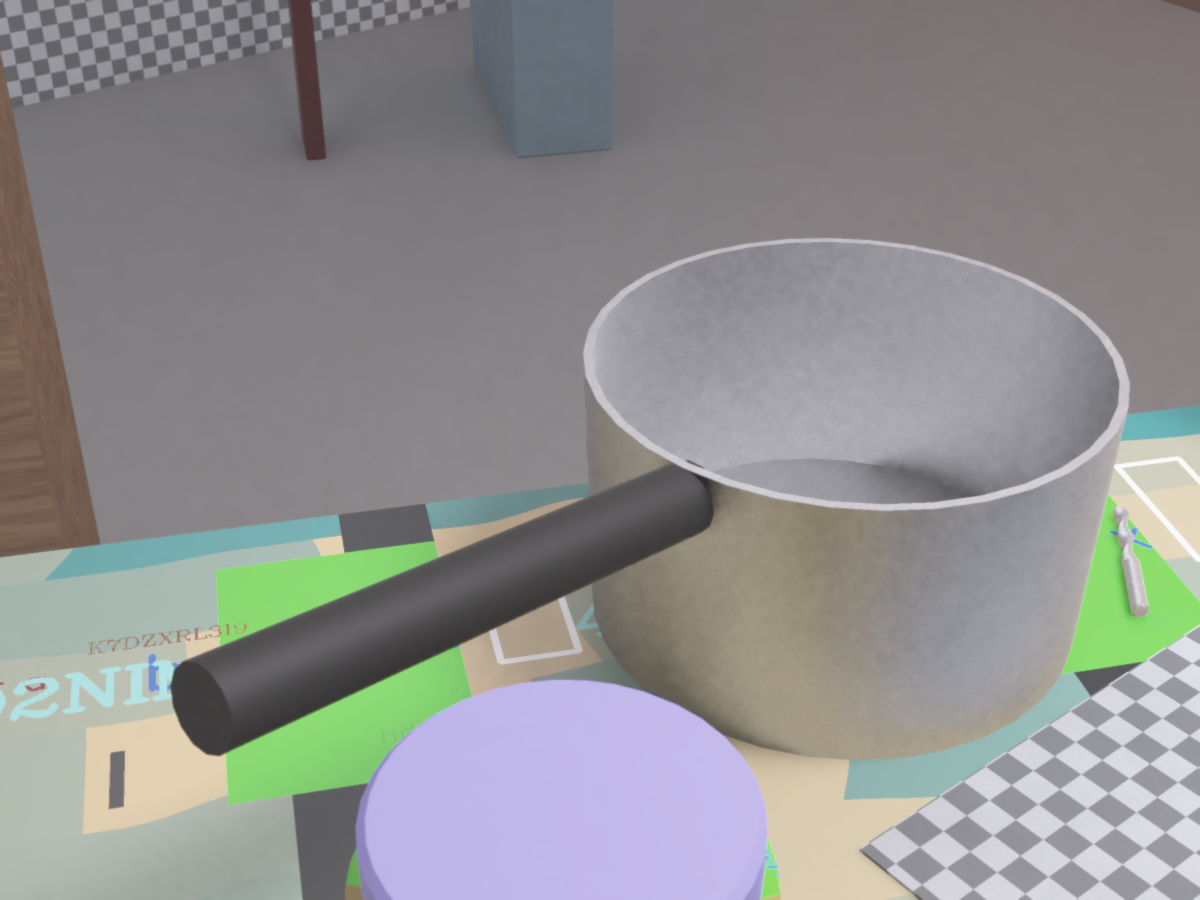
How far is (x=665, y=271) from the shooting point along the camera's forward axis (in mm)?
575

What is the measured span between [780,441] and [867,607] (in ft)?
0.558

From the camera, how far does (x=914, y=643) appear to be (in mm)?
483

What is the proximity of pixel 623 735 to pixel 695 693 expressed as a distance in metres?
0.167

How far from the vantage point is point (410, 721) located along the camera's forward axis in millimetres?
523

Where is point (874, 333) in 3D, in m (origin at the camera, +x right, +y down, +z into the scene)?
(0.101, -0.043, 0.610)

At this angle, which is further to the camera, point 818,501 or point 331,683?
point 818,501

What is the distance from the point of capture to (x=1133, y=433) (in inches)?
26.17

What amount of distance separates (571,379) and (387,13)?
59.30 inches

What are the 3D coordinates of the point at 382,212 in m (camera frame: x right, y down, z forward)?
(-0.353, -0.385, 2.698)

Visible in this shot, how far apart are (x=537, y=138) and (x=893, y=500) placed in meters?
2.327

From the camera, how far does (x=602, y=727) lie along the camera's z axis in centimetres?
35.3

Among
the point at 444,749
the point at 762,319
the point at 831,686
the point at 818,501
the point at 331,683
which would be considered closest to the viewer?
the point at 444,749

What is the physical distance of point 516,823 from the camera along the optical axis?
12.99 inches

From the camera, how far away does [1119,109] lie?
307.2 cm

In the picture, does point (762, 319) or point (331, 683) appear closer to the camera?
point (331, 683)

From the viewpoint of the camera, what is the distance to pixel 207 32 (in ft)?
10.629

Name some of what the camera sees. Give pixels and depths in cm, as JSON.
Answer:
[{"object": "pot", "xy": [764, 568], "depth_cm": 47.5}]
